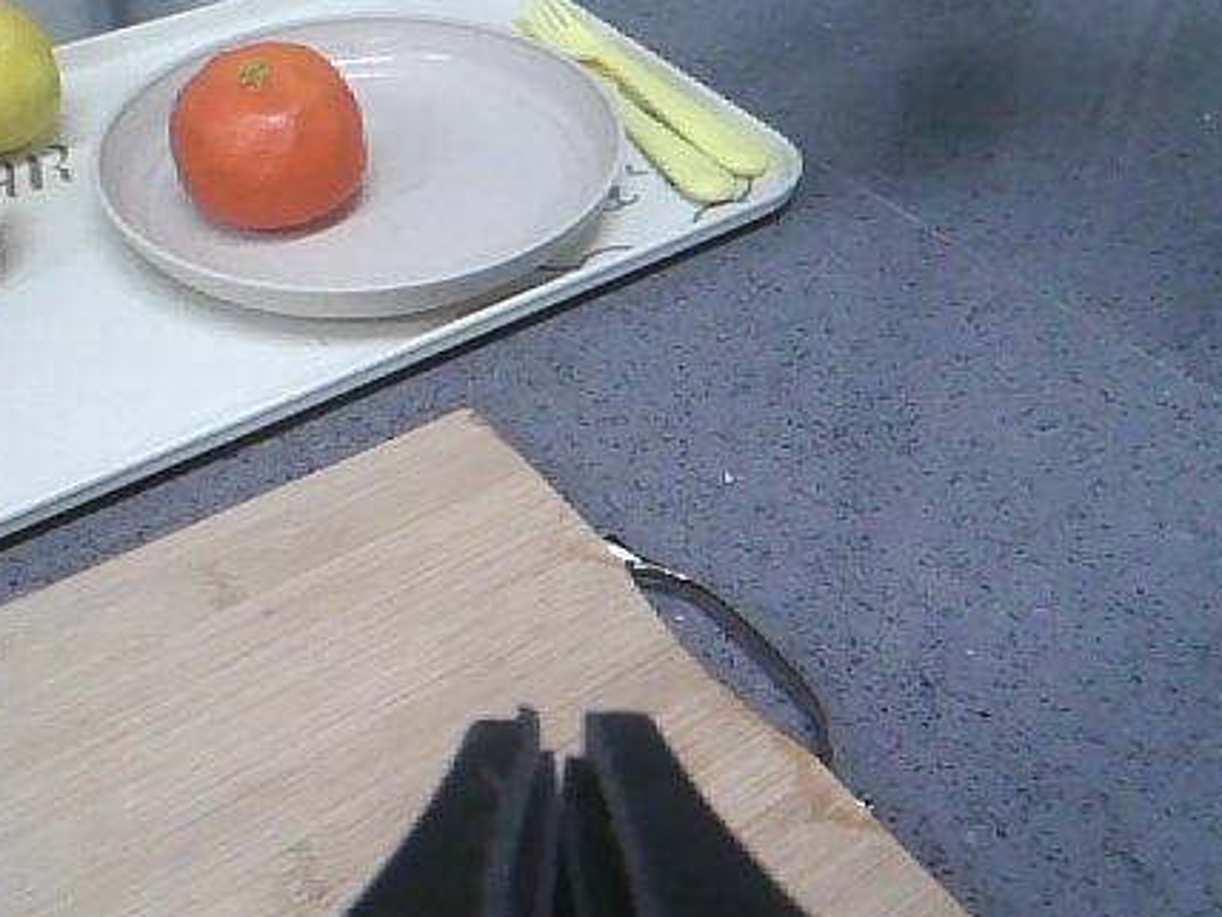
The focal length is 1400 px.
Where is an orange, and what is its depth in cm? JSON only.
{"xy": [266, 132], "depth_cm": 48.8}
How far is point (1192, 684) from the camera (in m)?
0.383
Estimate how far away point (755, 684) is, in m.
0.379
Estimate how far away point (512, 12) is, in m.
0.658
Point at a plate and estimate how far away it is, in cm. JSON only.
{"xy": [489, 129], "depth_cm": 58.6}
